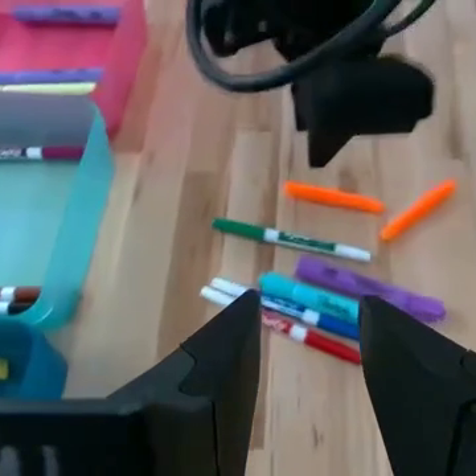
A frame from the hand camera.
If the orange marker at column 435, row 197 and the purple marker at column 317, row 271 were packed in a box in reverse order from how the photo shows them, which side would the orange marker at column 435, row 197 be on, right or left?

left

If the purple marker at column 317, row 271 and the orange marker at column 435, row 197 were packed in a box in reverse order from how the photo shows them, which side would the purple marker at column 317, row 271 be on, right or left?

right

